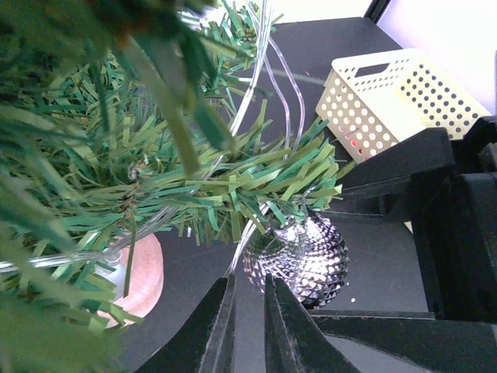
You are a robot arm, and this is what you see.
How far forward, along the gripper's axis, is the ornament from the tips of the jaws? Approximately 2.9 cm.
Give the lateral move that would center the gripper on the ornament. Right by 2.1 cm.
